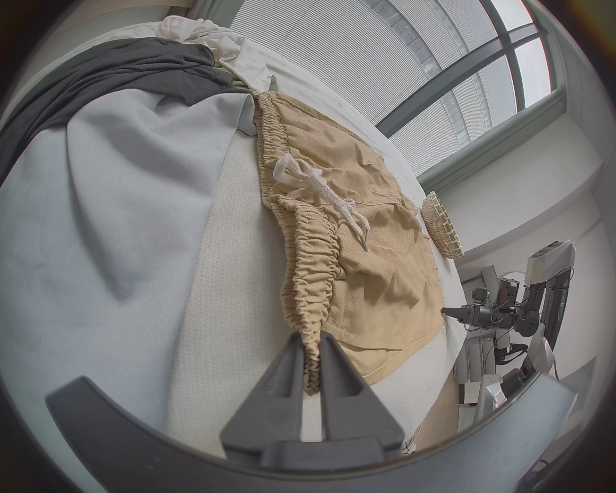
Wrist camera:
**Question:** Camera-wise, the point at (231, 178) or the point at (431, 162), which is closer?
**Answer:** the point at (231, 178)

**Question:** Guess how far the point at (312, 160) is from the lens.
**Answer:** 180 mm

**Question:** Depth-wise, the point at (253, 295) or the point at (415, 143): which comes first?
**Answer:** the point at (253, 295)

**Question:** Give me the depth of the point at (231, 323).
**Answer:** 87 mm

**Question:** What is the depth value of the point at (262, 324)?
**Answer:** 98 mm

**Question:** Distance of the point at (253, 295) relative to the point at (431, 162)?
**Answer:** 2010 mm

